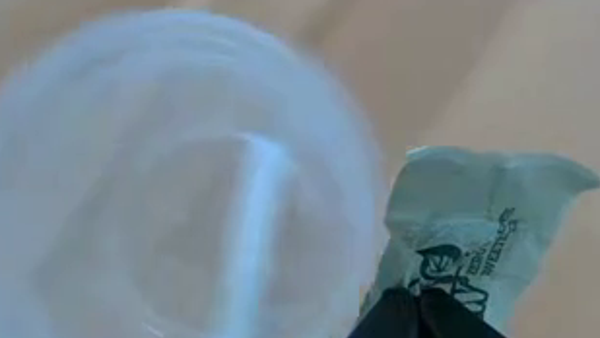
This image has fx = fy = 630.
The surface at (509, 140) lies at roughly 8 in from the camera.
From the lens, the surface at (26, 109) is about 8 in away.
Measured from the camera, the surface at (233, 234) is 8 in away.
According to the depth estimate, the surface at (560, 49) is 8 in from the camera.
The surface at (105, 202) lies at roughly 8 in from the camera.
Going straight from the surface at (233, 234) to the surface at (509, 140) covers 4 in.
